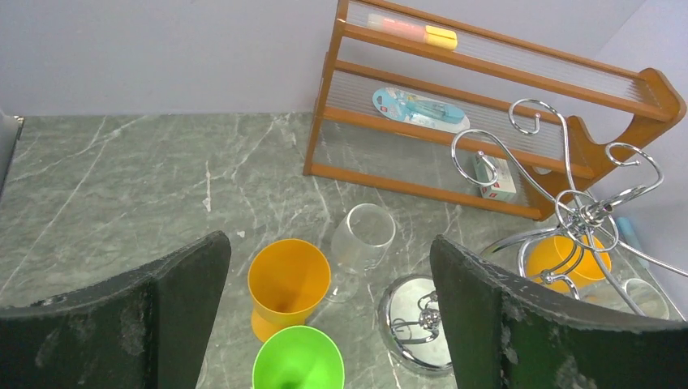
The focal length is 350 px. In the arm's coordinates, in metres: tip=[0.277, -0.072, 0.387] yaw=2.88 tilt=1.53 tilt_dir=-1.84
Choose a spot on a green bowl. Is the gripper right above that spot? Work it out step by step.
Green bowl: at (299, 364)
Spot straight below the gripper: (277, 361)
Gap right in the picture ≈ 0.024 m
Gap up in the picture ≈ 0.001 m
Picture right, in the arm's axes = (cos(yaw), sin(yaw)) = (cos(2.88), sin(2.88)) = (-0.966, 0.259)
Picture up, in the arm's axes = (-sin(yaw), cos(yaw)) = (-0.259, -0.966)
Move = gap right · picture right + gap up · picture up = 0.024 · (-0.966, 0.259) + 0.001 · (-0.259, -0.966) = (-0.023, 0.005) m
Goal = tip + move = (0.277, -0.072) + (-0.023, 0.005) = (0.254, -0.067) m
Distance to move = √((-0.023)² + 0.005²) = 0.024 m
Lined up (within 0.02 m)? 0.024 ≥ 0.02, so no
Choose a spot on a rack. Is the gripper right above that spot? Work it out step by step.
Rack: at (491, 53)
Spot straight below the gripper: (277, 361)
Gap right in the picture ≈ 0.227 m
Gap up in the picture ≈ 0.364 m
Picture right, in the arm's axes = (cos(yaw), sin(yaw)) = (cos(2.88), sin(2.88)) = (-0.966, 0.259)
Picture up, in the arm's axes = (-sin(yaw), cos(yaw)) = (-0.259, -0.966)
Move = gap right · picture right + gap up · picture up = 0.227 · (-0.966, 0.259) + 0.364 · (-0.259, -0.966) = (-0.314, -0.293) m
Goal = tip + move = (0.277, -0.072) + (-0.314, -0.293) = (-0.037, -0.365) m
Distance to move = √((-0.314)² + (-0.293)²) = 0.429 m
Lined up (within 0.02 m)? 0.429 ≥ 0.02, so no
